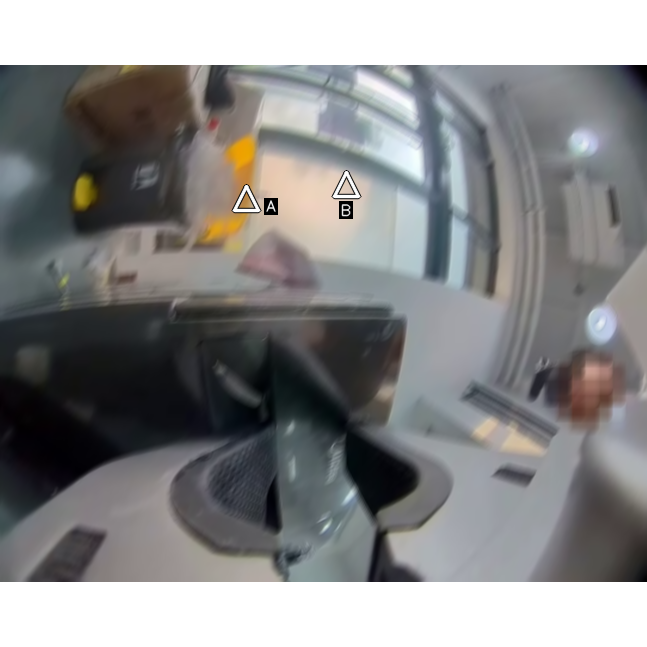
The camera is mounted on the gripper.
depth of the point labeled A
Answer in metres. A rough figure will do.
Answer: 0.5 m
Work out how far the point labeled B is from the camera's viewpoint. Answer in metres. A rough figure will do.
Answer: 1.3 m
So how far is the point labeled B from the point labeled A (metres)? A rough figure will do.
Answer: 1.2 m
